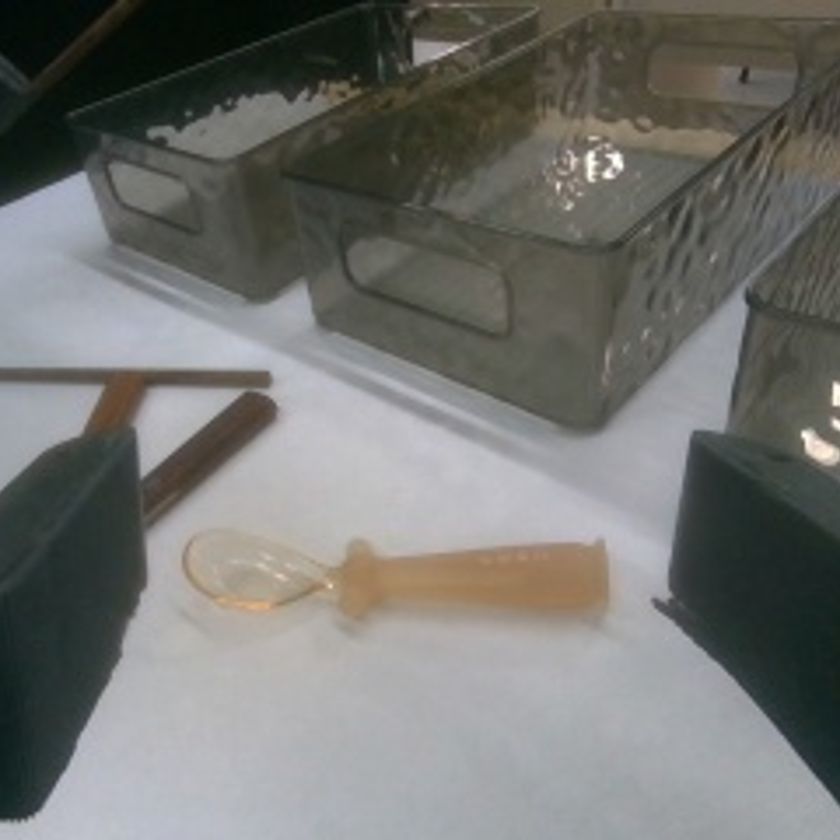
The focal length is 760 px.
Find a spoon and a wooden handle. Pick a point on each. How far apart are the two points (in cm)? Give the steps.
Spoon: pixel (250, 572), depth: about 25.7 cm
Wooden handle: pixel (547, 575), depth: about 22.3 cm
Offset in the image plane: about 9.1 cm
Depth offset = 25.7 - 22.3 = 3.4 cm
Distance = sqrt(offset in the image plane^2 + depth offset^2) = sqrt(9.1^2 + 3.4^2) = 9.7 cm
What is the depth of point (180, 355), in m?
0.365
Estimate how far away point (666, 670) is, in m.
0.207
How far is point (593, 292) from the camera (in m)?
0.242
